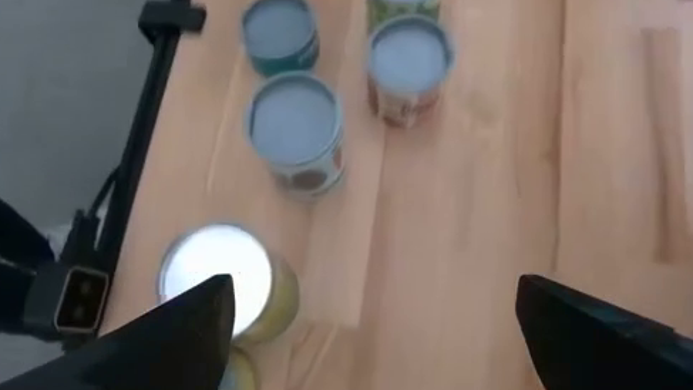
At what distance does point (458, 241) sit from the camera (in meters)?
0.350

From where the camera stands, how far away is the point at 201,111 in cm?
39.5

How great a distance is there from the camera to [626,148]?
0.365 metres

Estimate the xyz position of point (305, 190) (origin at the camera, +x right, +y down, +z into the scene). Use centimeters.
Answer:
(-3.0, -0.3, 34.1)

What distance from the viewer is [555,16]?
0.405 meters

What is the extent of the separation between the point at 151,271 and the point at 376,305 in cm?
17.5

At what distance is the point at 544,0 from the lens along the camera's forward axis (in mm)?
410

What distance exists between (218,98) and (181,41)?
7.0 centimetres

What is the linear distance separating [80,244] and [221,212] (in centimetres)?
10.2

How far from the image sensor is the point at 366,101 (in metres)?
0.391

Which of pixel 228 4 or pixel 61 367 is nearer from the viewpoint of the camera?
pixel 61 367

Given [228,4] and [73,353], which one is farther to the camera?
[228,4]

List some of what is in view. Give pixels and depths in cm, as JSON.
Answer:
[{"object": "white-topped cans", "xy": [218, 249], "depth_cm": 26.0}]

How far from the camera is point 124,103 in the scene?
1340 mm

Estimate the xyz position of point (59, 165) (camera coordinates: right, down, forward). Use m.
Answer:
(-0.805, -0.081, 1.282)

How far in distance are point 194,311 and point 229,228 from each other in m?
0.184

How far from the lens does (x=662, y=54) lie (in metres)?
0.388

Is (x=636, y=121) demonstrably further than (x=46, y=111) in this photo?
No
